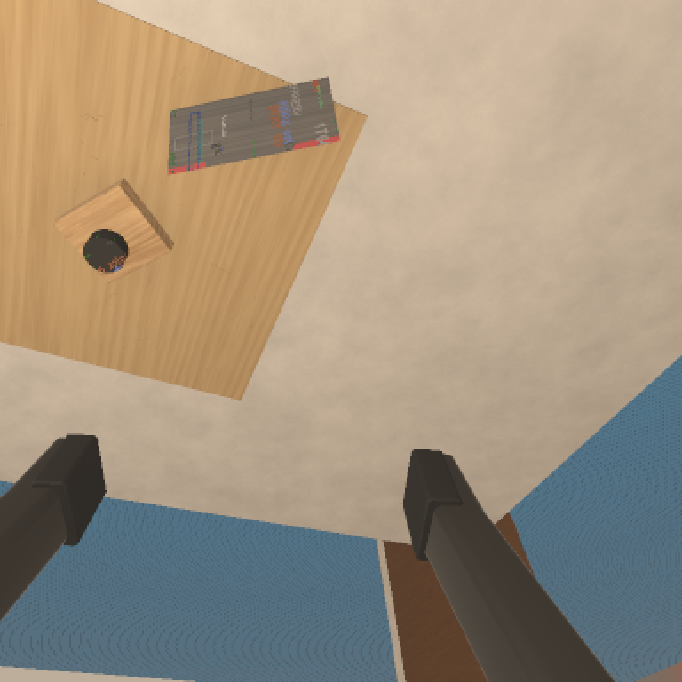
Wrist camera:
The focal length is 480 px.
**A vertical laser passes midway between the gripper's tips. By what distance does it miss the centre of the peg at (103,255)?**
0.19 meters.

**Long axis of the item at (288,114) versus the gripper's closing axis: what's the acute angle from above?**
13°.

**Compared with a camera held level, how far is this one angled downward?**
50°.

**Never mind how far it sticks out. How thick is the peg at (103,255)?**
0.04 meters.

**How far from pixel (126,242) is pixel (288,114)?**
0.19 meters.

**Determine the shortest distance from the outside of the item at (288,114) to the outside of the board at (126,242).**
0.06 meters.

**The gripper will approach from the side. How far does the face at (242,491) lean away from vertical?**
90°.

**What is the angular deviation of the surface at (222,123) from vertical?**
22°.

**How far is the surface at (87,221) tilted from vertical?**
89°.

